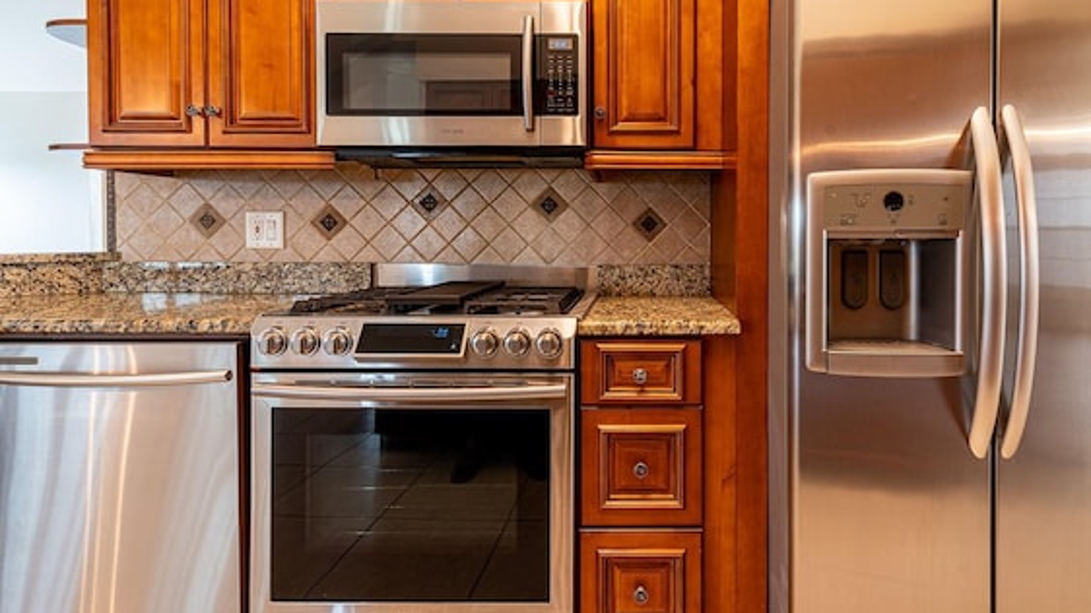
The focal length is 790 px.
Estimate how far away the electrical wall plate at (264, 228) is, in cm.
250.8
